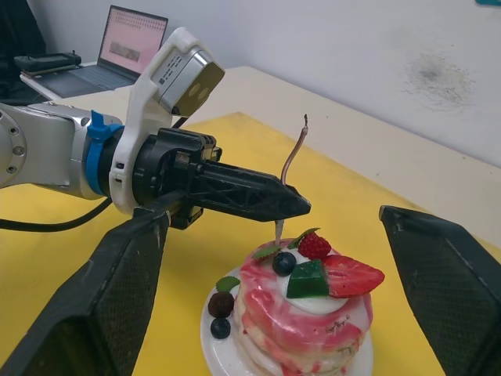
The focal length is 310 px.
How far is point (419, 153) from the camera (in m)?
0.53
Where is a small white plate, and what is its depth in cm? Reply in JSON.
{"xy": [223, 359], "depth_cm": 19.5}
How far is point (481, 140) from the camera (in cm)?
53.4
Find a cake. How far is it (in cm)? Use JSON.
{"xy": [301, 309], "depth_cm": 16.5}
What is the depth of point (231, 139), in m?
0.46
